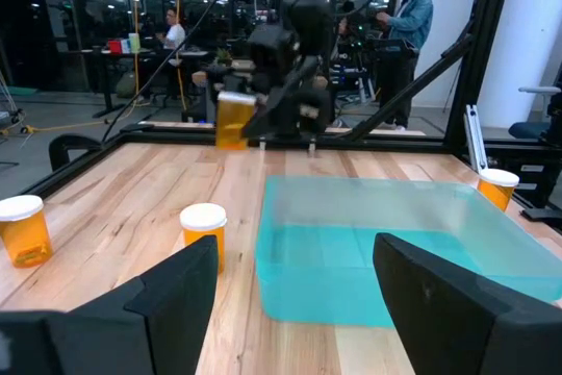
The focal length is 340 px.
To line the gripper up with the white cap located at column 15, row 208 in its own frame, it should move 26.1 cm left and 7.3 cm down.
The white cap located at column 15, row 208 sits 34.0 cm from the gripper's fingertips.
